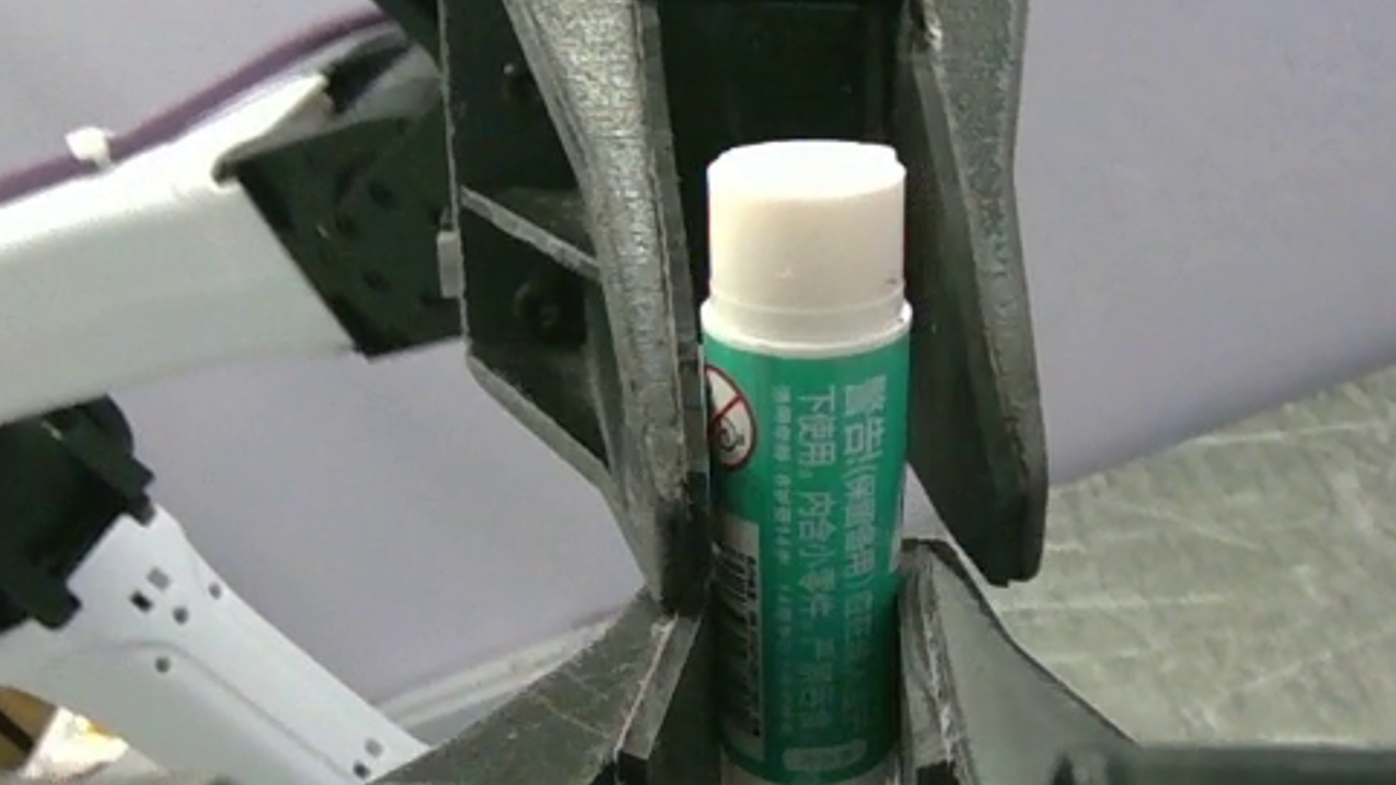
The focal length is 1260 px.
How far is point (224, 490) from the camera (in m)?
0.78
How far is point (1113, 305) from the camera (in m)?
0.75
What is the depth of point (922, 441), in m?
0.15
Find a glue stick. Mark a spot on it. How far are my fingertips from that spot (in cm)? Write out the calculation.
Where the fingertips would meet: pixel (825, 566), depth ≈ 14.9 cm
Glue stick: pixel (803, 314), depth ≈ 11.0 cm
Forward = object depth − fingertip depth = 11.0 − 14.9 = -3.9 cm
Right of the fingertips ≈ 0.0 cm
Down from the fingertips ≈ -2.7 cm
Distance = √(forward² + right² + down²) = √((-3.9)² + 0.0² + (-2.7)²) = 4.7 cm
